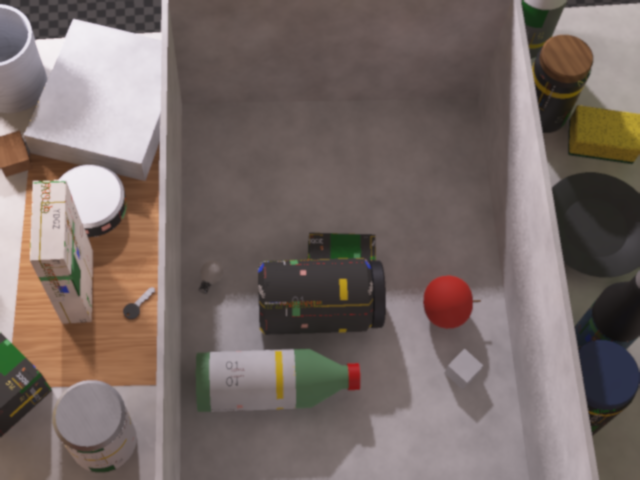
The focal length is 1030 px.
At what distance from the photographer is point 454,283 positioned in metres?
1.18

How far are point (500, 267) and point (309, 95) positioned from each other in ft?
1.08

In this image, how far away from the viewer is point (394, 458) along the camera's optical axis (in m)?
1.15

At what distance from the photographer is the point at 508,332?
1.22 m

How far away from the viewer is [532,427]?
1.13 metres

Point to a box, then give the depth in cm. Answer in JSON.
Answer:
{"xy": [101, 101], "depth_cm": 127.8}

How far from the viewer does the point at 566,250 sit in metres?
1.26

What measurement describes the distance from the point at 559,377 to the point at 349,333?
0.28m

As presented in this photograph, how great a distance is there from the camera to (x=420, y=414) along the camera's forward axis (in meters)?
1.18

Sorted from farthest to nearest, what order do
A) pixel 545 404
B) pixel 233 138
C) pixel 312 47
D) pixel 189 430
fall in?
1. pixel 233 138
2. pixel 312 47
3. pixel 189 430
4. pixel 545 404

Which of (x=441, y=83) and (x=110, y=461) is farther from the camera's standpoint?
(x=441, y=83)

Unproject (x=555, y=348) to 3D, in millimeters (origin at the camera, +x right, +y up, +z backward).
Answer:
(237, -109, -1037)

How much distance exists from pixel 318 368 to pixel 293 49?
38.6cm

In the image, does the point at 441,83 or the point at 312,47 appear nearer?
the point at 312,47

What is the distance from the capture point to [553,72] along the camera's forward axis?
122.8 cm

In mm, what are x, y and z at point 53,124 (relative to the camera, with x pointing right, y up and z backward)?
(-326, 141, -1261)

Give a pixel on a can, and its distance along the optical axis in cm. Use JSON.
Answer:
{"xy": [95, 426], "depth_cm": 104.3}

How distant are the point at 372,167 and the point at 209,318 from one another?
286 mm

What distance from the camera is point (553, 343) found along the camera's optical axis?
1044 millimetres
